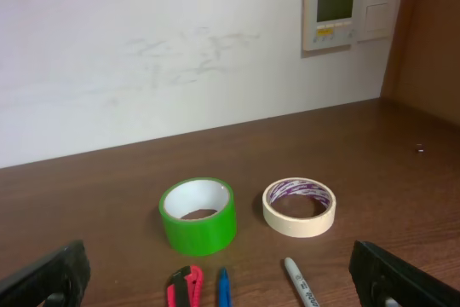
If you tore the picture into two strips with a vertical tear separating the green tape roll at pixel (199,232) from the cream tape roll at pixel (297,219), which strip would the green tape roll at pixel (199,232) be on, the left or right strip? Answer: left
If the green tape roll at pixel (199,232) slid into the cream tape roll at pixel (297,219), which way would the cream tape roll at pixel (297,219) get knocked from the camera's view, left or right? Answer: right
